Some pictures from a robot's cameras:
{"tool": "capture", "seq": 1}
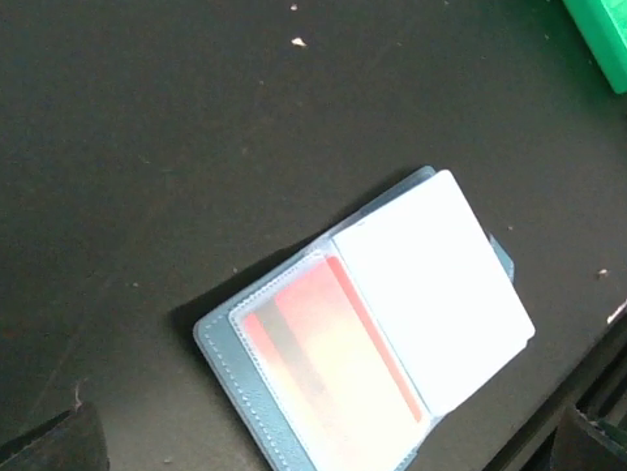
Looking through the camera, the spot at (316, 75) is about 24.5cm away.
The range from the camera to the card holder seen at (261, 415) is 18.1cm.
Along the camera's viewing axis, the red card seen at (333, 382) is 19.9cm out.
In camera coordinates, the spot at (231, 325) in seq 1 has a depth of 18.1cm.
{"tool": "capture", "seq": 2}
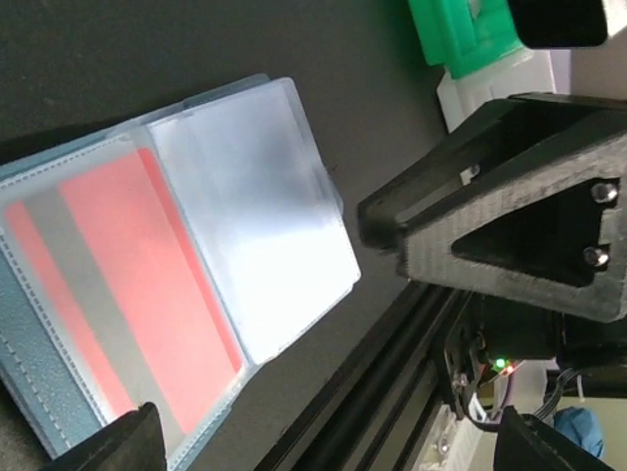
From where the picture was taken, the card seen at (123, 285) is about 14.6cm away.
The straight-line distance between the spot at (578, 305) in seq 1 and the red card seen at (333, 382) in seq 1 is 19.9cm.
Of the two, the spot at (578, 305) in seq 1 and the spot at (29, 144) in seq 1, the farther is the spot at (578, 305) in seq 1.
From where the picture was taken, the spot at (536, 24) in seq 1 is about 36.5cm away.
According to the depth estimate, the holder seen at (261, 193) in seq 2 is 19.7cm from the camera.
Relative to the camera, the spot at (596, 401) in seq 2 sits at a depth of 74.3cm.
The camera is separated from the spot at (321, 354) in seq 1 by 20.0cm.
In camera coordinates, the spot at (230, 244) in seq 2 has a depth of 18.4cm.
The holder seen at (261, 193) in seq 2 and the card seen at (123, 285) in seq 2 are 6.8cm apart.
